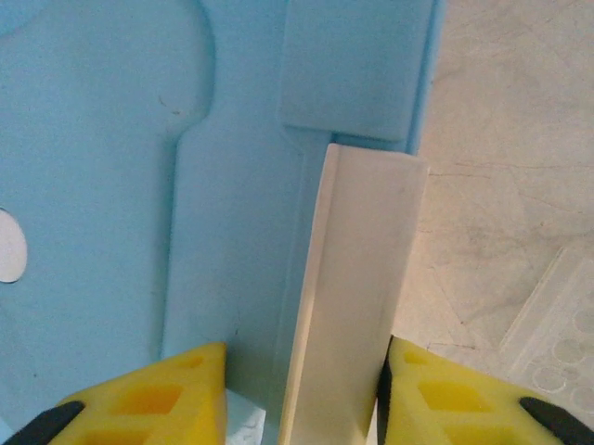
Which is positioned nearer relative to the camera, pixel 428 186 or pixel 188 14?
pixel 188 14

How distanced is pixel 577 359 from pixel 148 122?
0.849 feet

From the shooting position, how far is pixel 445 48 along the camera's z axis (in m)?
0.218

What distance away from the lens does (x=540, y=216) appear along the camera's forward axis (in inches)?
8.29

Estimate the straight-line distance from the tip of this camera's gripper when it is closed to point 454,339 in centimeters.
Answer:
18.3

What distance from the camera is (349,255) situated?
0.076m

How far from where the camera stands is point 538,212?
21.1 cm

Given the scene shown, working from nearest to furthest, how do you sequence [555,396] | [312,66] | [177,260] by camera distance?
[312,66]
[177,260]
[555,396]

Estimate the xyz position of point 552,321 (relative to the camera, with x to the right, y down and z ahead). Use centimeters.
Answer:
(15.4, 5.8, 21.5)

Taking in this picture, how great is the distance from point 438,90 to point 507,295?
0.133 m

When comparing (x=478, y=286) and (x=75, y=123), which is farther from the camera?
(x=478, y=286)

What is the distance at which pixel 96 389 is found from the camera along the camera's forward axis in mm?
67

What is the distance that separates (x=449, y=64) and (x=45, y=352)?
24.4cm

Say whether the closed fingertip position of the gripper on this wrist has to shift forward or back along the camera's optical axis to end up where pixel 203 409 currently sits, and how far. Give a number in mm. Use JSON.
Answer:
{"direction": "back", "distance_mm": 26}

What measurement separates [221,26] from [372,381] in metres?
0.086

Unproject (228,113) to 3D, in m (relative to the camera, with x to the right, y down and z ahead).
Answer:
(-0.015, -0.025, 0.084)

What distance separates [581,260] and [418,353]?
0.185 meters

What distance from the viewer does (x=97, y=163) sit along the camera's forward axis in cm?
10.0

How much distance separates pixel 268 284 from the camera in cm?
8.4

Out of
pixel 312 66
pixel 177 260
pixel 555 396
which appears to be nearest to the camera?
pixel 312 66

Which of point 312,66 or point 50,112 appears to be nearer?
point 312,66

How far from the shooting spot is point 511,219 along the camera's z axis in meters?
0.216

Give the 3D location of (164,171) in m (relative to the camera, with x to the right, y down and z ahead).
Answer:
(-0.033, -0.013, 0.093)

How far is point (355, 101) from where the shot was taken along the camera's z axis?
0.072 metres

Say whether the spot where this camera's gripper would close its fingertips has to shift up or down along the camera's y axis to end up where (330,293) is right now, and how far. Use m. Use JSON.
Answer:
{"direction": "up", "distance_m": 0.020}

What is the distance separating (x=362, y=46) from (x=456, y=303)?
20.6 centimetres

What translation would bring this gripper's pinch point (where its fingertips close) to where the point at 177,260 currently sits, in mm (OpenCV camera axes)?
(-31, -26, 2)
